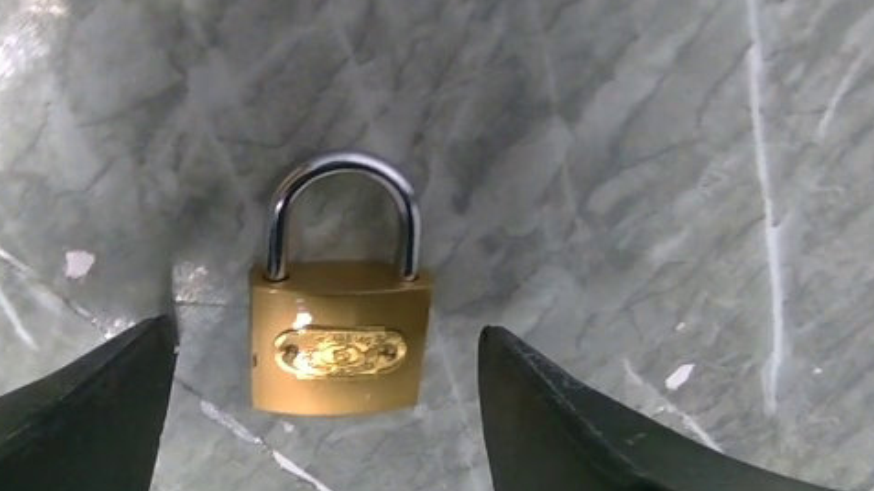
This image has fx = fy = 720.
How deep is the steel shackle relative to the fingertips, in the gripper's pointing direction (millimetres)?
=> 21
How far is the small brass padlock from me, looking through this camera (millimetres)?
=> 143
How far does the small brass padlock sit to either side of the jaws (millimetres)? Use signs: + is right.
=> +3
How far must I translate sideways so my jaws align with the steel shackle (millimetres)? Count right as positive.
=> +3
